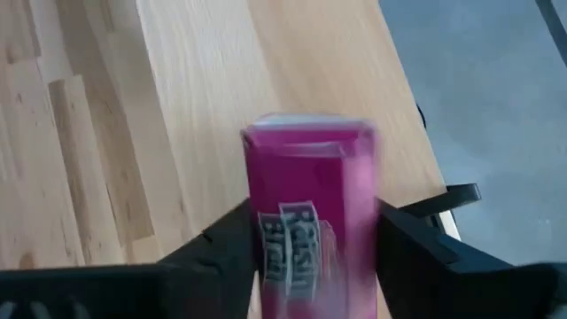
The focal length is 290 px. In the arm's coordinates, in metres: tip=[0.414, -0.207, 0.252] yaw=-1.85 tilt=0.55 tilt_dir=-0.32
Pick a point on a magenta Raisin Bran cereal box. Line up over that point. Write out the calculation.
Magenta Raisin Bran cereal box: pixel (310, 151)
Going straight down, the gripper lands at: (316, 208)
Error right in the image ≈ -0.006 m
Error up in the image ≈ 0.013 m
Image right, in the arm's axes = (cos(yaw), sin(yaw)) = (cos(-1.85), sin(-1.85)) = (-0.276, -0.961)
Image up, in the arm's axes = (-sin(yaw), cos(yaw)) = (0.961, -0.276)
Move = error right × image right + error up × image up = -0.006 × (-0.276, -0.961) + 0.013 × (0.961, -0.276) = (0.014, 0.002) m
Goal = tip + move = (0.414, -0.207) + (0.014, 0.002) = (0.428, -0.205) m
Distance to move = √(0.014² + 0.002²) = 0.014 m
Lined up already (within 0.02 m)? 0.014 < 0.02, so yes
